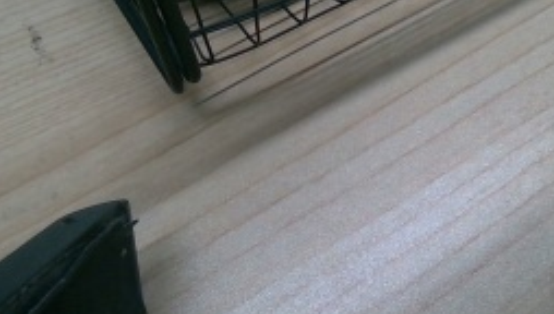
- As seen in the photo, which lies farther from the camera: the spot at (59, 75) or the spot at (304, 210)?
- The spot at (59, 75).
- Is distance camera to the spot at (439, 214) smaller than 8 cm?
- No.
- nearer the camera? the spot at (500, 184) or the spot at (105, 14)
- The spot at (500, 184).
- Depth estimate for the spot at (491, 18), please.
- 13.6 cm.
- does the camera sit more than 29 cm from the spot at (273, 112)
- No.
- Estimate the real-world distance between the spot at (304, 210) and the spot at (439, 214).
- 3.2 cm.
